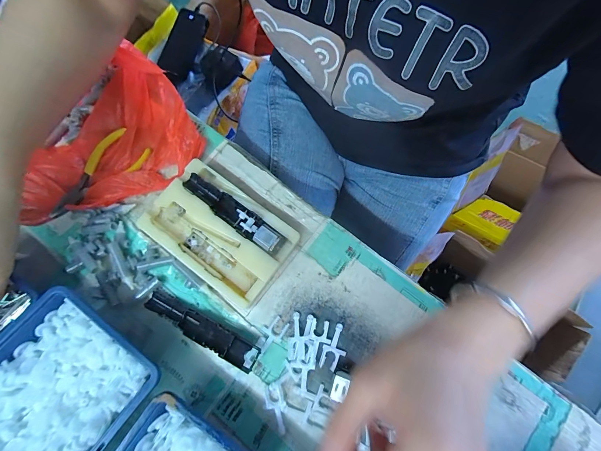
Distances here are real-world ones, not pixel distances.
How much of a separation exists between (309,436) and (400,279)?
0.538 feet

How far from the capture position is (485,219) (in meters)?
0.640

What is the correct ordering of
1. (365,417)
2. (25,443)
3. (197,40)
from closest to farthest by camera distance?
(365,417)
(25,443)
(197,40)

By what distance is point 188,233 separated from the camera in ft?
0.922

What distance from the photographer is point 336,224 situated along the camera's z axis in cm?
29.7

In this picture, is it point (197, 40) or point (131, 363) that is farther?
point (197, 40)

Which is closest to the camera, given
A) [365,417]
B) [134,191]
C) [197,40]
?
[365,417]

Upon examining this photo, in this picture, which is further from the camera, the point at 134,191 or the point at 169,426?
the point at 134,191

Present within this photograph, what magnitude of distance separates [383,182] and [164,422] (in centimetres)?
36.6

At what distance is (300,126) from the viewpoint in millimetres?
368

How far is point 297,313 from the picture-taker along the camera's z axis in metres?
0.272

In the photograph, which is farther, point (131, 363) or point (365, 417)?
point (131, 363)

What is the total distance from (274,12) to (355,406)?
279 millimetres

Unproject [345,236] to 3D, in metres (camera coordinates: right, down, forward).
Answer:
(0.047, 0.012, 0.293)

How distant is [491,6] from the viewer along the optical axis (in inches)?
6.30

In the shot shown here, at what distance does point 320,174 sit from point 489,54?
0.734 ft

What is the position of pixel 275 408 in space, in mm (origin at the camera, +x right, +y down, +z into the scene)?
(-22, 162, 252)

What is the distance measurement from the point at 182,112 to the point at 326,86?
15.6 centimetres

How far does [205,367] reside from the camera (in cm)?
26.4

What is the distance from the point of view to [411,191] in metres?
0.399

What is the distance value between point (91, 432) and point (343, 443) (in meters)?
0.192

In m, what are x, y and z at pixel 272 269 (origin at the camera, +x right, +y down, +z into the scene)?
(-0.027, 0.042, 0.269)

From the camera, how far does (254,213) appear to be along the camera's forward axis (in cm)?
28.1
